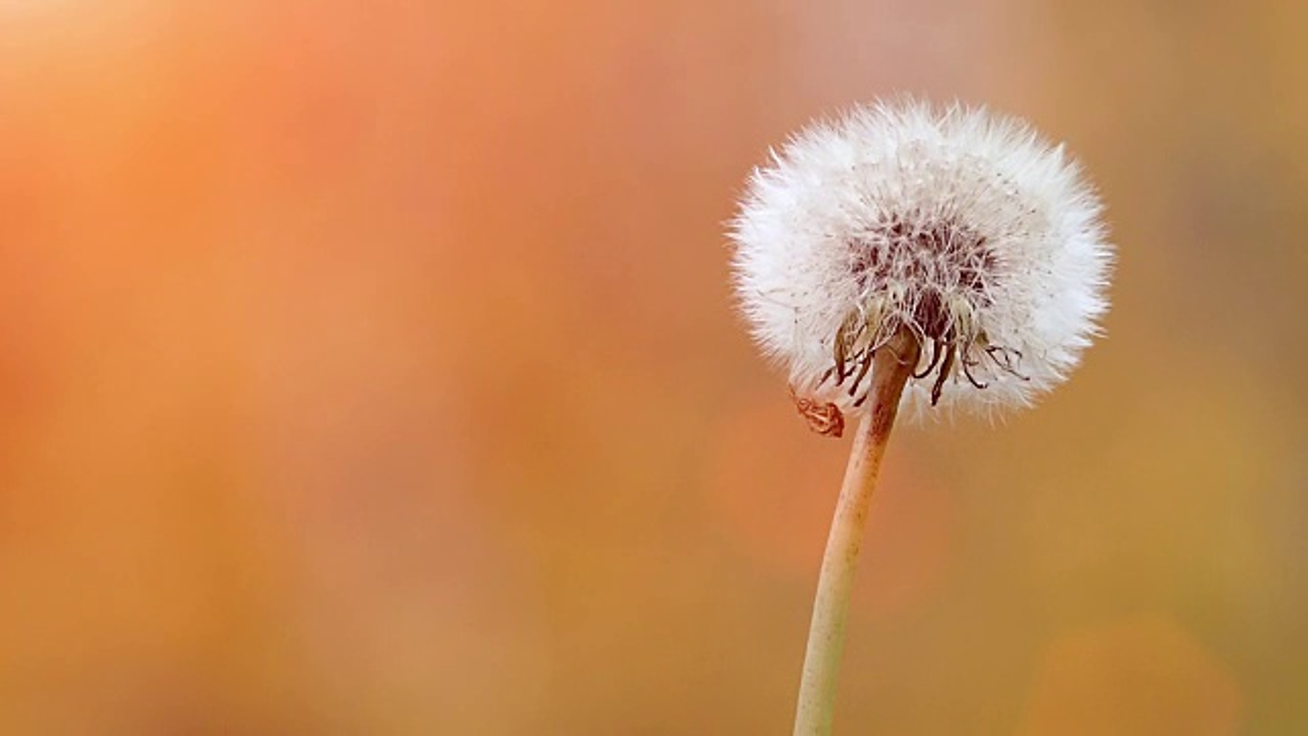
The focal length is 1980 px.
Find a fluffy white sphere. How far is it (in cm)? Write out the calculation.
Pixel: (920, 256)
Edges: (736, 248), (1108, 264)
Size in pixels = sqrt((1108 - 736)^2 + (264 - 248)^2) = 372 px
True size: about 4.2 cm
Depth = focal length * true size / size in pixels = 1980 * 4.2 / 372 = 22.4 cm
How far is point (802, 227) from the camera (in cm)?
22.6
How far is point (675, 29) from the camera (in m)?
0.283
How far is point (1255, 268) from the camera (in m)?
0.281
